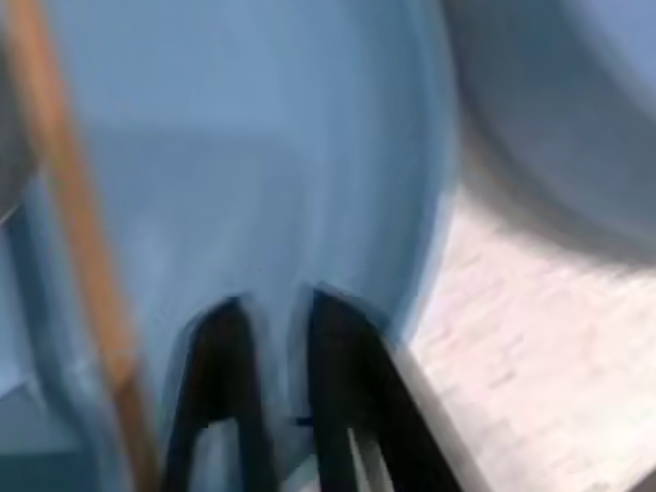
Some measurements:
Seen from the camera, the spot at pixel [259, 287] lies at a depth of 0.223 meters.
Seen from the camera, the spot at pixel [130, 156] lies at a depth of 0.229 meters.
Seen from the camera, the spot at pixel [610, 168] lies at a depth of 0.239 meters.
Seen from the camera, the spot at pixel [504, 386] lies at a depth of 0.251 meters.
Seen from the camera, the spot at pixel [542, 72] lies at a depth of 0.228 meters.
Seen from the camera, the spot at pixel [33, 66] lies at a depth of 0.214 meters.
